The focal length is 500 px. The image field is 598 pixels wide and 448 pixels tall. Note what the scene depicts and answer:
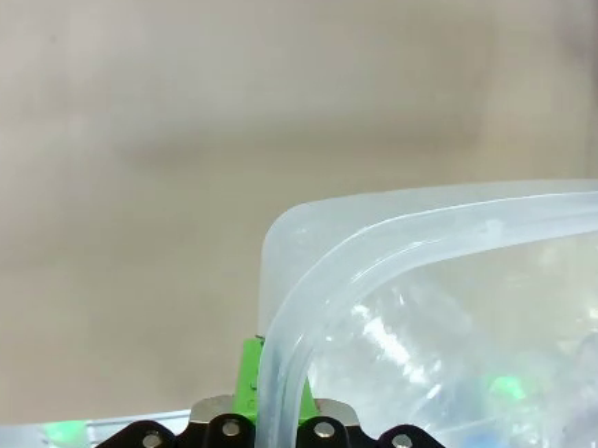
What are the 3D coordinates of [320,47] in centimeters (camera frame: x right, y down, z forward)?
(2.0, -14.5, 39.3)

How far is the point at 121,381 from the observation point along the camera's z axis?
1.356 feet

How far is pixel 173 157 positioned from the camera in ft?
1.245

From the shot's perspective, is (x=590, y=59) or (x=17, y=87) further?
(x=590, y=59)

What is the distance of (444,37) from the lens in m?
0.424

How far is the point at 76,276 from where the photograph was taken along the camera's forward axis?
0.378 meters

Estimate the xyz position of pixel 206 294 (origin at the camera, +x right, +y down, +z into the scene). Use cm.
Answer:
(-7.8, 6.0, 41.7)

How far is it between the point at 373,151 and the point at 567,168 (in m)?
0.251

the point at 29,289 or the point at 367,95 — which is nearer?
the point at 29,289

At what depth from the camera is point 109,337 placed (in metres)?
0.400

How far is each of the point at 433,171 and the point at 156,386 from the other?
0.324 m

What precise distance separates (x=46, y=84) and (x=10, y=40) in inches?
1.84

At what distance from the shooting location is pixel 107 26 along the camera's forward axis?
338 mm

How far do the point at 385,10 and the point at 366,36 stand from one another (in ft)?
0.102

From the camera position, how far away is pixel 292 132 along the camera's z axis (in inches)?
15.89

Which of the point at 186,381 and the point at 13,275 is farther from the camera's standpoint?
the point at 186,381

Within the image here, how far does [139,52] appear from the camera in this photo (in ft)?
1.151

